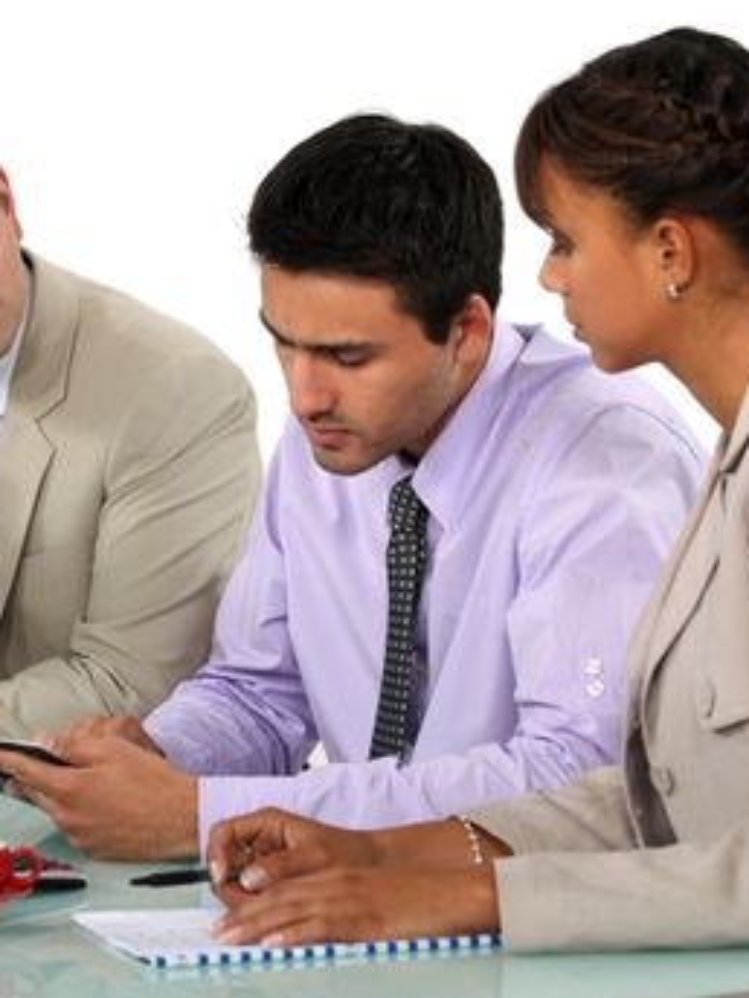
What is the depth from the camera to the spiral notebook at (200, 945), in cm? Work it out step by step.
Edges: (93, 937), (498, 940)
Real size across the view ~ 33.8 cm
Size in the image = sqrt((498 - 93)**2 + (940 - 937)**2) = 405 px
Focal length ~ 2570 px
Distance from the camera = focal length * real size / size in the image = 2570 * 33.8 / 405 = 214.5 cm
